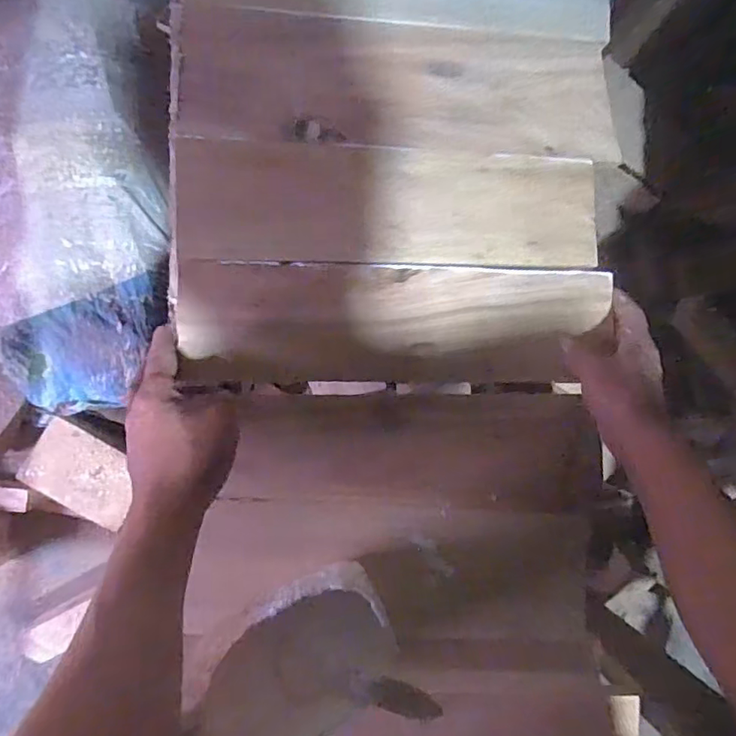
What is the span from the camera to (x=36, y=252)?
84.5 cm

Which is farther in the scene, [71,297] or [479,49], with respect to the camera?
[71,297]

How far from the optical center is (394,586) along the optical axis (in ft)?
1.592

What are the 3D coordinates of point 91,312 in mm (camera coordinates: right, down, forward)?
(-441, -88, 877)

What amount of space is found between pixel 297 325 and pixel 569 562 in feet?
1.142

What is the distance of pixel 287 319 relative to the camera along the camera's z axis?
0.500 metres

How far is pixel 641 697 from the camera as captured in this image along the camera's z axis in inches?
20.29

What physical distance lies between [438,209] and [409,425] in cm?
20.3

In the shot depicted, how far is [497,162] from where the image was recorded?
1.709ft

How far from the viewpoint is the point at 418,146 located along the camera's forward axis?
1.678ft

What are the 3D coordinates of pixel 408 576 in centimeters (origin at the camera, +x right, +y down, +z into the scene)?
(3.6, 18.5, 48.8)

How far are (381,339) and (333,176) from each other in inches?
6.17

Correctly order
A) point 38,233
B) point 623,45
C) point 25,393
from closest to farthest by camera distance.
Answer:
point 38,233
point 623,45
point 25,393

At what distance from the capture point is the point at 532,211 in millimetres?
527

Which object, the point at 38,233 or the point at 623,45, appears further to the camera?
the point at 623,45

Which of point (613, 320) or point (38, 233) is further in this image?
point (38, 233)

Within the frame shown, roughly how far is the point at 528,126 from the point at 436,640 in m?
0.497

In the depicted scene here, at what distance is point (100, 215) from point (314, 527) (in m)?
0.623

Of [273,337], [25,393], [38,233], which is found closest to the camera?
[273,337]

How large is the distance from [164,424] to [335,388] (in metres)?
0.176

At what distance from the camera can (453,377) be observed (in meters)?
0.514

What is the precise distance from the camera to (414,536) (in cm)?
50.2

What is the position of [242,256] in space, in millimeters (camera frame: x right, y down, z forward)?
(-111, -99, 487)
